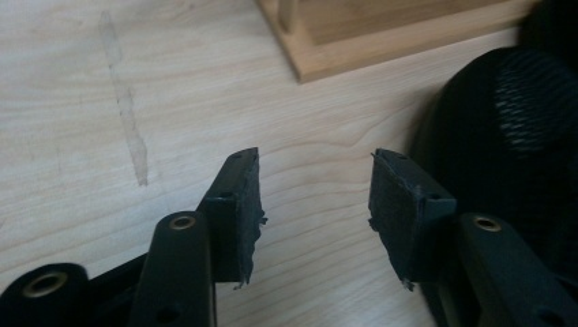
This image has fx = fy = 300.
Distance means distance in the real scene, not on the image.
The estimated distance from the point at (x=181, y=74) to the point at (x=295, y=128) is nine centimetres.
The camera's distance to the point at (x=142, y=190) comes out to sixteen centimetres.
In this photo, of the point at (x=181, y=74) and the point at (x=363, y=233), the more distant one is the point at (x=181, y=74).
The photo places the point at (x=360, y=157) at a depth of eighteen centimetres.
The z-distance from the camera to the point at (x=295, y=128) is eighteen centimetres.
